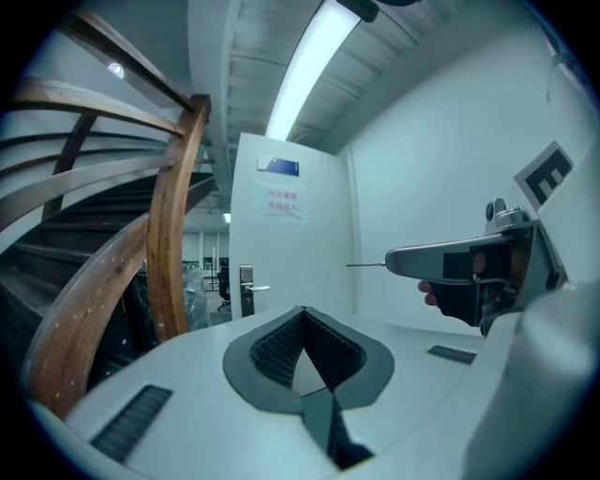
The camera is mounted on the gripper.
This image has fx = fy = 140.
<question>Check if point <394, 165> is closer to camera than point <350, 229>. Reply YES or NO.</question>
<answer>YES</answer>
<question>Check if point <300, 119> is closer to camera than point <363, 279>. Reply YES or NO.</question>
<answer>NO</answer>
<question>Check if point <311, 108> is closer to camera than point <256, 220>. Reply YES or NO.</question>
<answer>NO</answer>
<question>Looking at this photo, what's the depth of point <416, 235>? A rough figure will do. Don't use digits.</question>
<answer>Twenty-five inches</answer>
